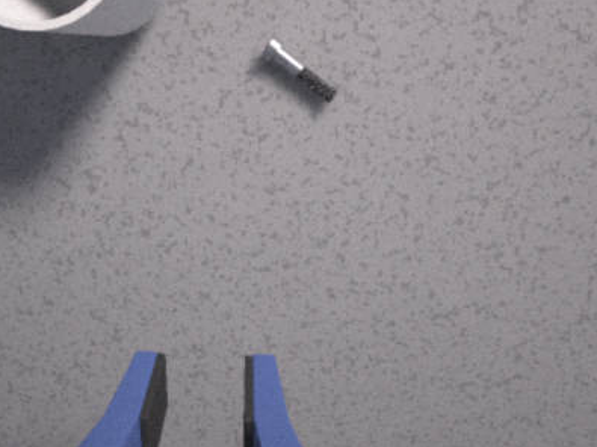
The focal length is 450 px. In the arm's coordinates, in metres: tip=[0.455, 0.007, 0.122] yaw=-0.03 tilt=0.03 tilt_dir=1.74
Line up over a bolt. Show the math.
Bolt: pixel (298, 68)
Spot straight below the gripper: (232, 190)
Offset right in the image ~ 0.035 m
Offset up in the image ~ 0.072 m
Image right, in the arm's axes = (cos(yaw), sin(yaw)) = (cos(-0.03), sin(-0.03)) = (1.000, -0.030)
Image up, in the arm's axes = (-sin(yaw), cos(yaw)) = (0.030, 1.000)
Move = offset right * image right + offset up * image up = 0.035 * (1.000, -0.030) + 0.072 * (0.030, 1.000) = (0.037, 0.071) m
Target = tip + move = (0.455, 0.007) + (0.037, 0.071) = (0.492, 0.078) m
Length of the move = sqrt(0.037**2 + 0.071**2) = 0.080 m
Lined up before the move (within 0.02 m)? 0.080 >= 0.02, so no
